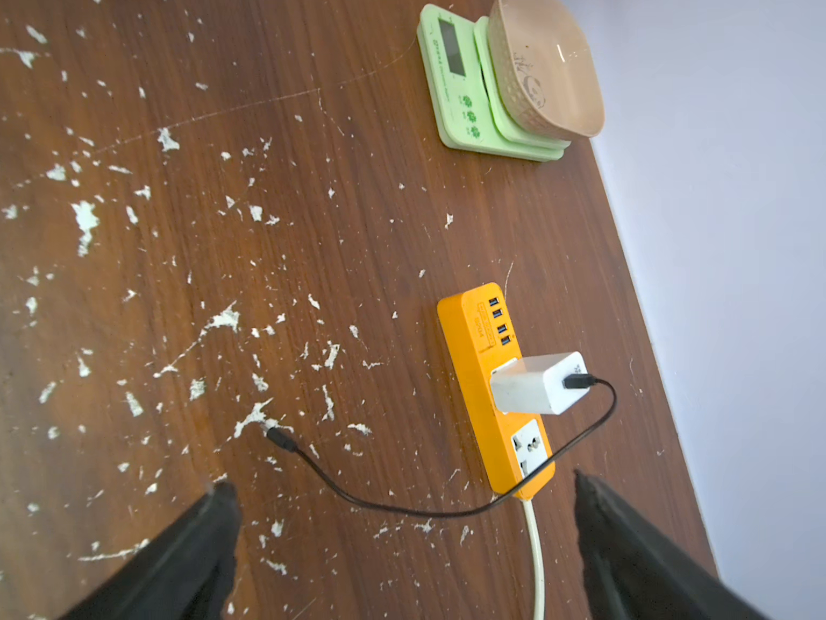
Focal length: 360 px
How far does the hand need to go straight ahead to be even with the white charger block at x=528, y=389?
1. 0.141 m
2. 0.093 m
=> 1
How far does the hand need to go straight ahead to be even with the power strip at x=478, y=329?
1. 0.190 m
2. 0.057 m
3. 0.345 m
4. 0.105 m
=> 1
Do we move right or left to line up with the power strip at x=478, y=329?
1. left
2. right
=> 2
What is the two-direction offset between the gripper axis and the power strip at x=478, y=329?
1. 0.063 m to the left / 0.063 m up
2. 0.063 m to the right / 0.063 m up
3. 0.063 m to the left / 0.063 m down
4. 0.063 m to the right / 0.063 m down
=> 4
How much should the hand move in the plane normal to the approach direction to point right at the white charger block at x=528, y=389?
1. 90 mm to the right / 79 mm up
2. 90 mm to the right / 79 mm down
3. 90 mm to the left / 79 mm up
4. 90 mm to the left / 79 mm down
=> 2
